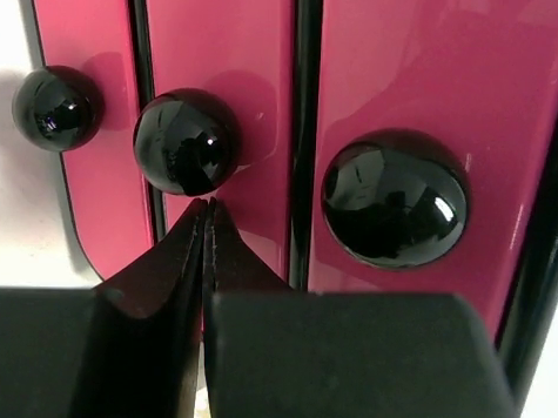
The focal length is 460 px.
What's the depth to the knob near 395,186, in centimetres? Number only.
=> 9
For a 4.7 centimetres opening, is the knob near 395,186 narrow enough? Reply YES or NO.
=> YES
